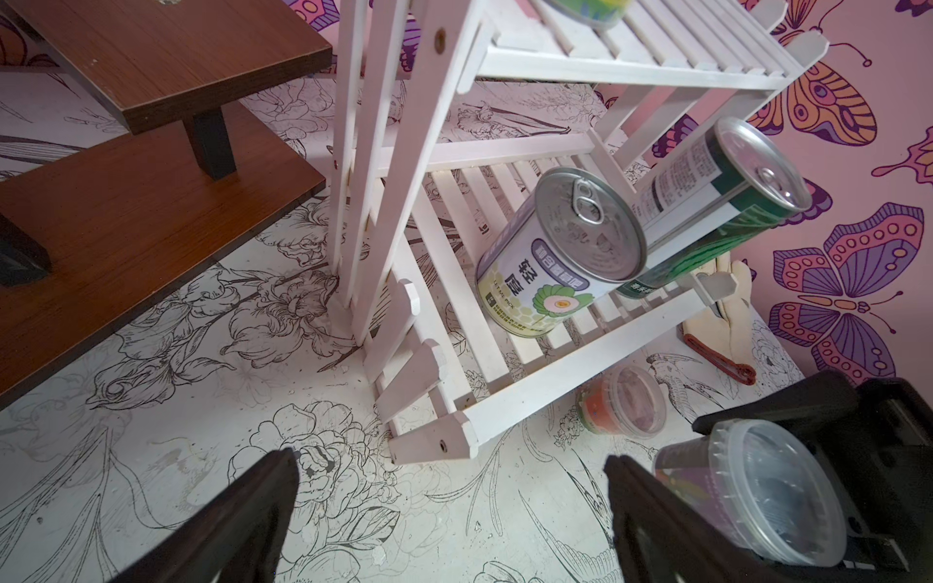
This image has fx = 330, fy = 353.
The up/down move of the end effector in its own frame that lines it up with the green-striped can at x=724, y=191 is 5 centimetres up.
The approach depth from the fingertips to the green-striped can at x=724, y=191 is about 14 centimetres.
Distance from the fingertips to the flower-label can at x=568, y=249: 12 centimetres.
